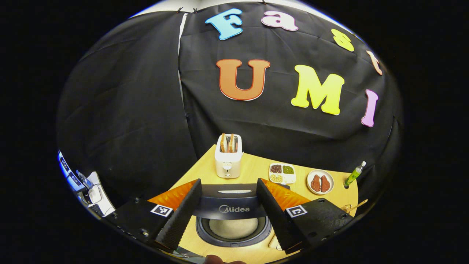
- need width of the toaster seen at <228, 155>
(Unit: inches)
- about 4.6in
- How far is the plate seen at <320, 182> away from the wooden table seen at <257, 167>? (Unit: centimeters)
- about 39.5cm
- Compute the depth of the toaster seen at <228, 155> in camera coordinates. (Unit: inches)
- about 19.1in
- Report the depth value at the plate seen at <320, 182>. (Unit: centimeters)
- about 46.6cm
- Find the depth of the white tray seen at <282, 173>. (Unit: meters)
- about 0.560m
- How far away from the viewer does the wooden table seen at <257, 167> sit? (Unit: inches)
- about 24.3in
